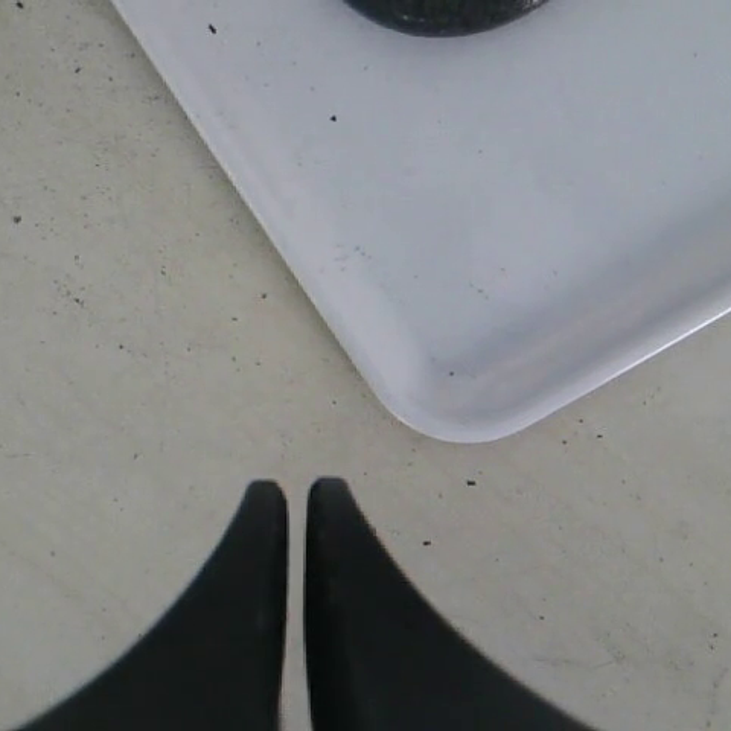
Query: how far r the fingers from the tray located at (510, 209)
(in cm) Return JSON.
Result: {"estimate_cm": 14.4}
